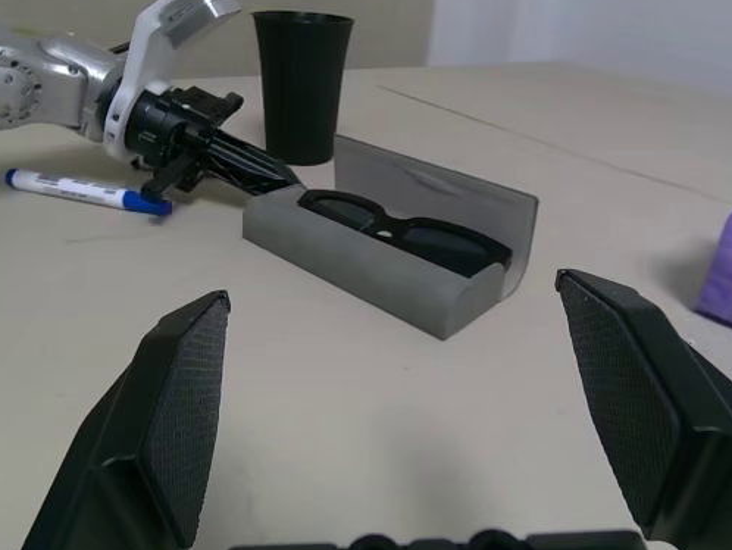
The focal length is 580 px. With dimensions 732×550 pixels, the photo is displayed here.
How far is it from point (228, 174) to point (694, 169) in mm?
510

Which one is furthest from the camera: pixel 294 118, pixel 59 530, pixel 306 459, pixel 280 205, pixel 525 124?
pixel 525 124

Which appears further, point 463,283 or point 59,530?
point 463,283

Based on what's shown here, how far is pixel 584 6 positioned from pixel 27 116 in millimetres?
1127

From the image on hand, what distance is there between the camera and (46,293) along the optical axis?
0.28 meters

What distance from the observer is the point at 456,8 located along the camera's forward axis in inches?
54.26

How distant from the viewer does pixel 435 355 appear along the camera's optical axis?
29.0 cm

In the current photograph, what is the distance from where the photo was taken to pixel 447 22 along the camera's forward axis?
55.23 inches

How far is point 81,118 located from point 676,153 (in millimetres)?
626

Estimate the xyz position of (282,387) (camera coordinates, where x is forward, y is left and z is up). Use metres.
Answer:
(0.250, 0.036, -0.049)

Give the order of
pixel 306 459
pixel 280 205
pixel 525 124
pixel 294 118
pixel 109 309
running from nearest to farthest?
pixel 306 459
pixel 109 309
pixel 280 205
pixel 294 118
pixel 525 124

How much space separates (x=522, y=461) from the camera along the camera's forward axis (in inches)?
9.28

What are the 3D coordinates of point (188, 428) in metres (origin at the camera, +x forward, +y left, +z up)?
(0.099, 0.031, -0.027)

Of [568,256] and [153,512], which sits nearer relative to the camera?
[153,512]

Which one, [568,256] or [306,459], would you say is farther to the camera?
[568,256]

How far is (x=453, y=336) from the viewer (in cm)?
30.7

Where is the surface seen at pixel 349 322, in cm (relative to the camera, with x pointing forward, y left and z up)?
(30.2, 0.9, -2.5)

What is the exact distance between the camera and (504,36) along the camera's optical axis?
131.1cm

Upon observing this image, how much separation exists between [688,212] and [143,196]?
0.45 meters

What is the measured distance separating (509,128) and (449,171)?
0.33 meters

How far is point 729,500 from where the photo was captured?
0.08 metres

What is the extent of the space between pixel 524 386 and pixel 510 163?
0.32m

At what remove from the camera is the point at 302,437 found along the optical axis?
0.23 m
